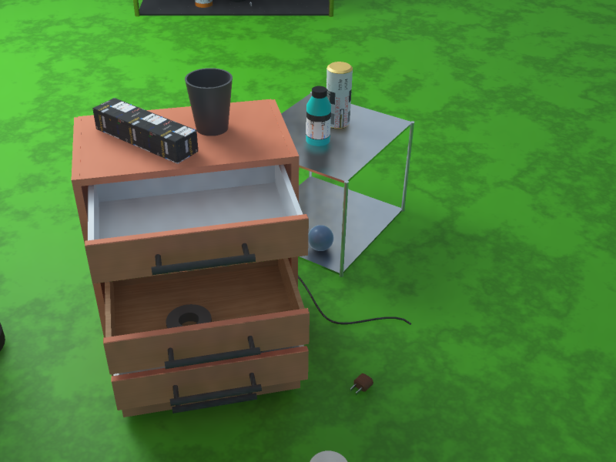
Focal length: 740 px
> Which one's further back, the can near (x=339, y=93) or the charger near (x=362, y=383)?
can
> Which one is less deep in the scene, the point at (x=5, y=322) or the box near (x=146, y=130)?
box near (x=146, y=130)
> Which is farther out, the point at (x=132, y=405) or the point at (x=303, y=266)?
point at (x=303, y=266)
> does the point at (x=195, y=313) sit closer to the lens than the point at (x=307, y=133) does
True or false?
True
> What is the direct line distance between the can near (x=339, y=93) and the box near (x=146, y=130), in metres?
0.54
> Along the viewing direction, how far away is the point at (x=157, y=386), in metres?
1.14
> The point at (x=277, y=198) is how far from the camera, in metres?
1.19
